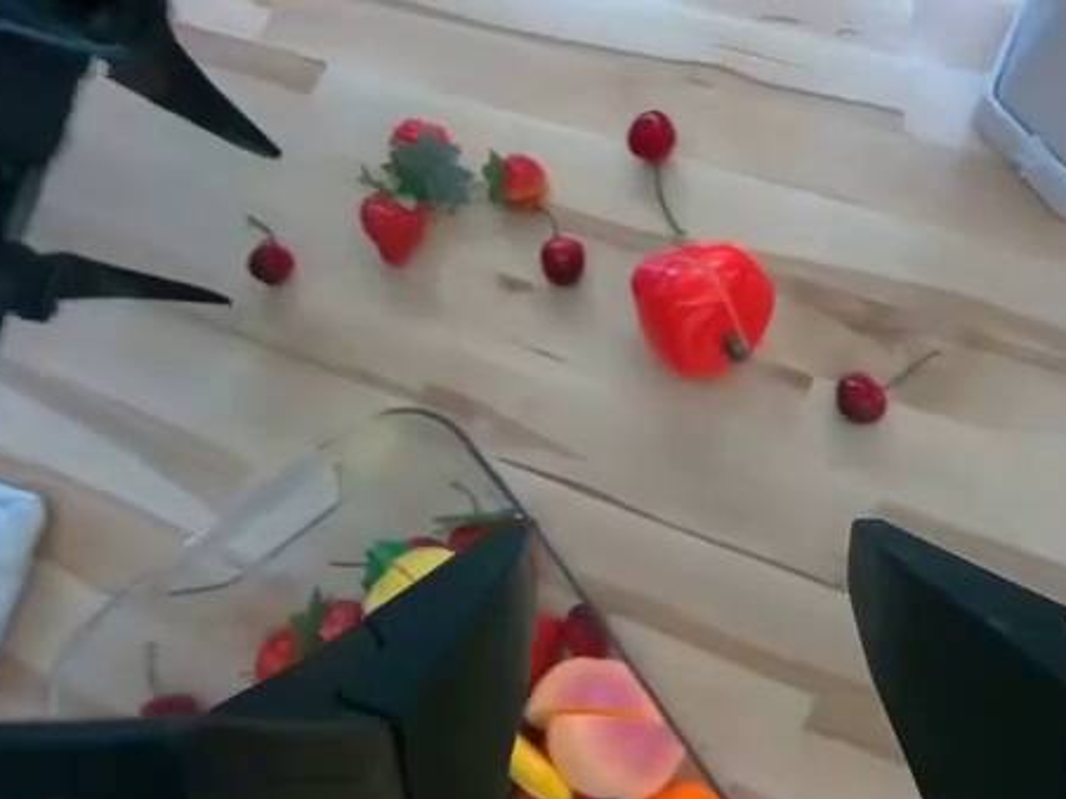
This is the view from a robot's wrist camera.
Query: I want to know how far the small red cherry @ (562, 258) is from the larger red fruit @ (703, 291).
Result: about 8.2 cm
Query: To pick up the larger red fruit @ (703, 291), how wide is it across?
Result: about 5.8 cm
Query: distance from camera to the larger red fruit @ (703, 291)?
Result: about 31.7 cm
